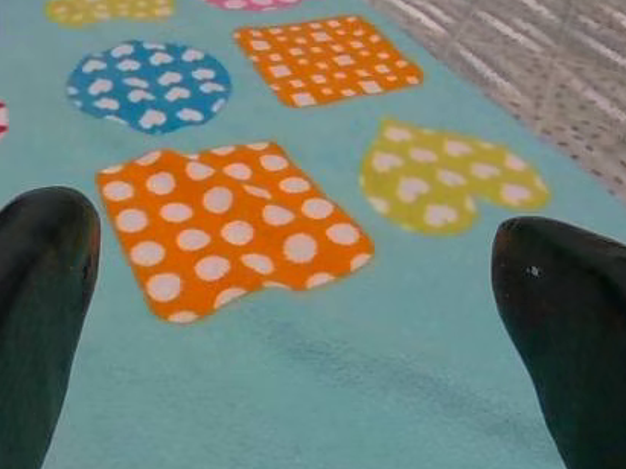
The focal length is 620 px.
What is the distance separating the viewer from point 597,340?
3.12 inches

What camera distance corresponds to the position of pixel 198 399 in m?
0.283

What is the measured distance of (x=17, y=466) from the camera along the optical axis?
0.070 m

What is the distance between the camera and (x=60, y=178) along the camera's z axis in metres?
0.384

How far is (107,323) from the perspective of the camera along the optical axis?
30.7cm

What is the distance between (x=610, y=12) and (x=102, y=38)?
0.552m

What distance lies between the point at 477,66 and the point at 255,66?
209mm

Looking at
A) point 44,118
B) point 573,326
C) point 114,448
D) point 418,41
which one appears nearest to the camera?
point 573,326

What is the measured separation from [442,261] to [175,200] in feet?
0.540

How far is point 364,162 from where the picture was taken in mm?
434

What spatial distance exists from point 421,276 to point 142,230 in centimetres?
16.3

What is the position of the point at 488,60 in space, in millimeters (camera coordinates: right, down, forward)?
(164, -165, 590)

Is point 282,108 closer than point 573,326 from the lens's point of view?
No

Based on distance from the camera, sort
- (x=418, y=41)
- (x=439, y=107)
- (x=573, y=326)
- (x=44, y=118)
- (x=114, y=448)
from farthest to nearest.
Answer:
(x=418, y=41) → (x=439, y=107) → (x=44, y=118) → (x=114, y=448) → (x=573, y=326)

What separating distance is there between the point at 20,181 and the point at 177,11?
0.944 feet

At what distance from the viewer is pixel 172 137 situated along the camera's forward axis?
431mm

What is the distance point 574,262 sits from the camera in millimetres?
85

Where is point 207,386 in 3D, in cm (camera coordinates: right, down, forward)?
(-4.9, 7.0, 28.9)

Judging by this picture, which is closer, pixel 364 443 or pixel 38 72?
pixel 364 443

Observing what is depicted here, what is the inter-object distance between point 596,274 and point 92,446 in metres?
0.236

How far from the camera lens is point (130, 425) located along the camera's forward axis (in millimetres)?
269

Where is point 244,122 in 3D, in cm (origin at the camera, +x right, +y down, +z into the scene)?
(-5.1, -8.4, 45.7)

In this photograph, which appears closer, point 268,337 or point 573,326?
point 573,326
